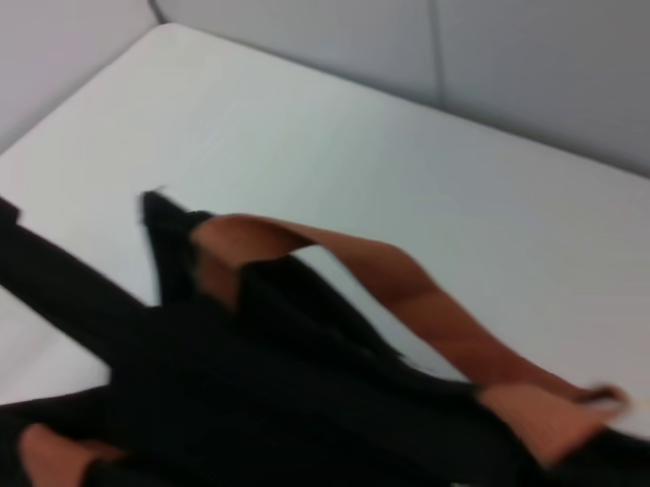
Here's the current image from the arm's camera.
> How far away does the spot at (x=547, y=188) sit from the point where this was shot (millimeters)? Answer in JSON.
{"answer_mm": 455}
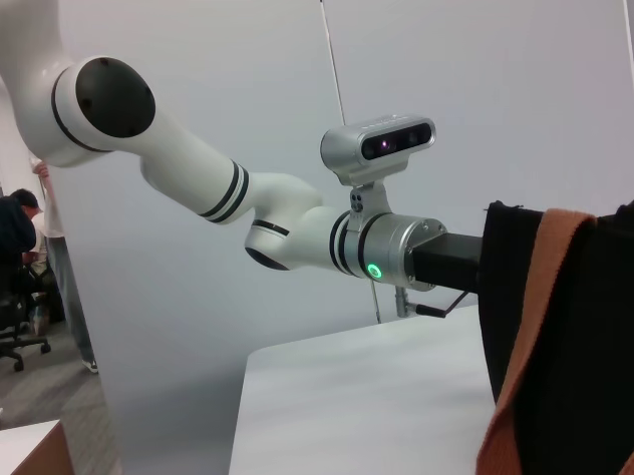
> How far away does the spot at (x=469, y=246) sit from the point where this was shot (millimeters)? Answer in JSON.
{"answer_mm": 466}
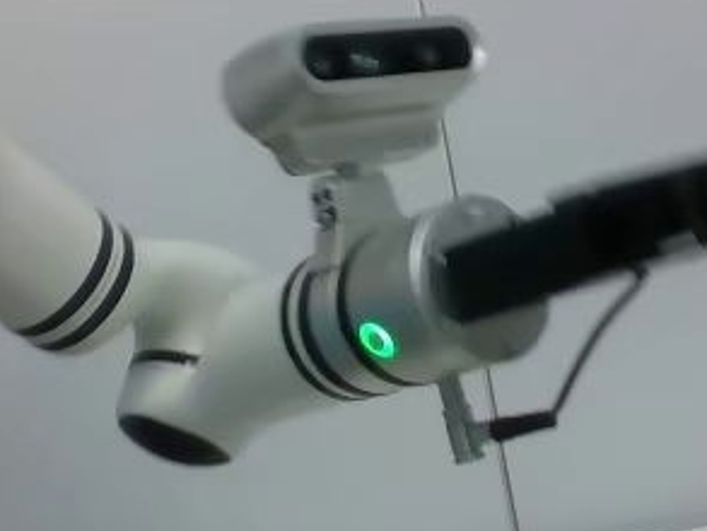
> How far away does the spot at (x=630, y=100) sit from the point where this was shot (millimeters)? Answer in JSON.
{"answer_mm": 843}
